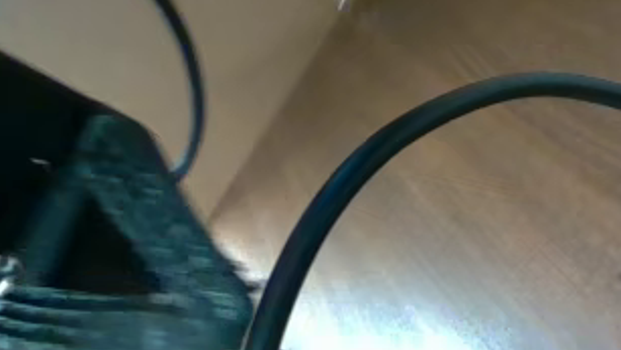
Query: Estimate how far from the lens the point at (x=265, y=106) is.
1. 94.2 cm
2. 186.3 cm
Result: 1
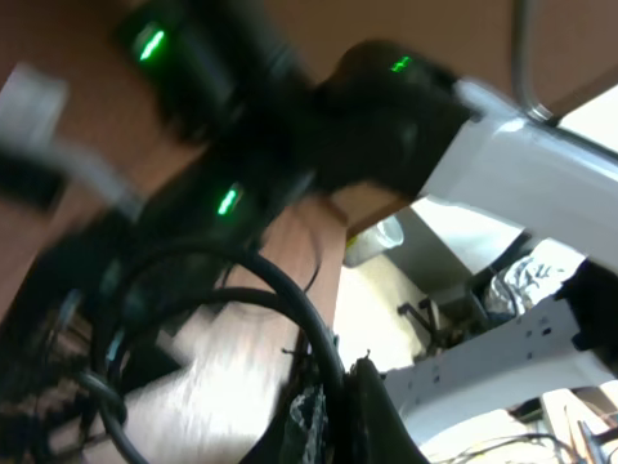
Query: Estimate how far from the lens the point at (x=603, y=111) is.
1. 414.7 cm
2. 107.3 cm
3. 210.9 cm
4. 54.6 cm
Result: 3
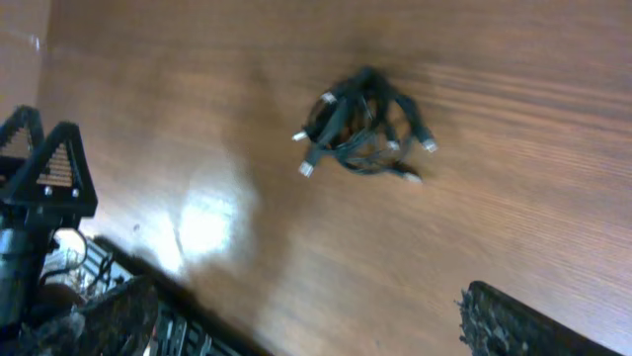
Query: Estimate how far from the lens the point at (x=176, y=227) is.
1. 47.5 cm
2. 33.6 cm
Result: 1
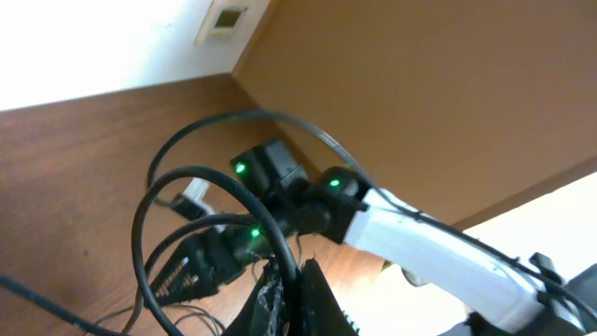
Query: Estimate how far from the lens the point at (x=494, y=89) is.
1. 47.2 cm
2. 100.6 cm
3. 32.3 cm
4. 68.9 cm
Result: 4
